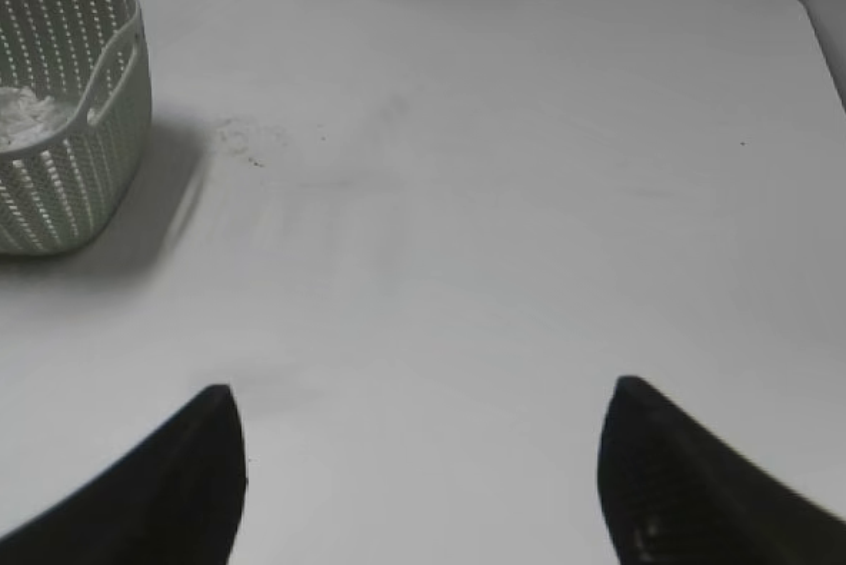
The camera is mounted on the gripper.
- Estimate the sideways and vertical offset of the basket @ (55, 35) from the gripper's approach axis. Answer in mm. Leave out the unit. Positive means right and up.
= -214, 38
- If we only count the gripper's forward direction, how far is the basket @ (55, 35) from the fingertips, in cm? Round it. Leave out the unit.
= 35
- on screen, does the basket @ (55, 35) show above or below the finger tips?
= above
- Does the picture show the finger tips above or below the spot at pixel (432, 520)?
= above
